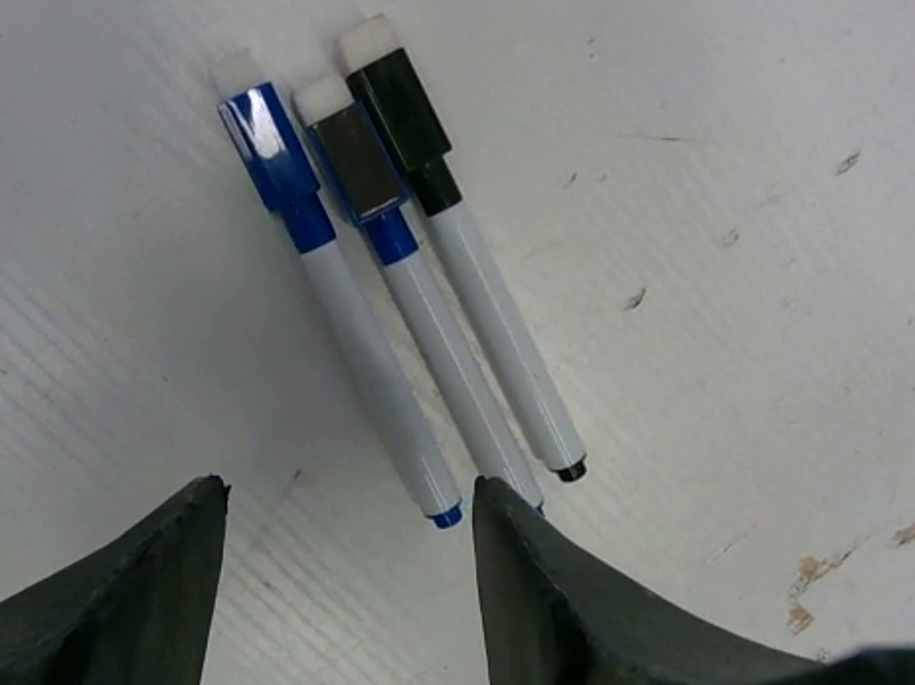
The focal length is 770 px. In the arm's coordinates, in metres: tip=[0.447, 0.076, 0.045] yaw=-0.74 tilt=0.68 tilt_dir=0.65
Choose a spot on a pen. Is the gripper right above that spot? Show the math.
Pen: pixel (255, 119)
Spot straight below the gripper: (344, 442)
Gap right in the picture ≈ -0.018 m
Gap up in the picture ≈ 0.072 m
Picture right, in the arm's axes = (cos(yaw), sin(yaw)) = (cos(-0.74), sin(-0.74)) = (0.738, -0.674)
Picture up, in the arm's axes = (-sin(yaw), cos(yaw)) = (0.674, 0.738)
Move = gap right × picture right + gap up × picture up = -0.018 × (0.738, -0.674) + 0.072 × (0.674, 0.738) = (0.035, 0.065) m
Target = tip + move = (0.447, 0.076) + (0.035, 0.065) = (0.482, 0.141) m
Distance to move = √(0.035² + 0.065²) = 0.074 m
Lined up (within 0.02 m)? 0.074 ≥ 0.02, so no
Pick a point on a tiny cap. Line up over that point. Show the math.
Tiny cap: pixel (374, 40)
Spot straight below the gripper: (344, 442)
Gap right in the picture ≈ 0.006 m
Gap up in the picture ≈ 0.088 m
Picture right, in the arm's axes = (cos(yaw), sin(yaw)) = (cos(-0.74), sin(-0.74)) = (0.738, -0.674)
Picture up, in the arm's axes = (-sin(yaw), cos(yaw)) = (0.674, 0.738)
Move = gap right × picture right + gap up × picture up = 0.006 × (0.738, -0.674) + 0.088 × (0.674, 0.738) = (0.064, 0.061) m
Target = tip + move = (0.447, 0.076) + (0.064, 0.061) = (0.511, 0.137) m
Distance to move = √(0.064² + 0.061²) = 0.088 m
Lined up before the move (within 0.02 m)? 0.088 ≥ 0.02, so no
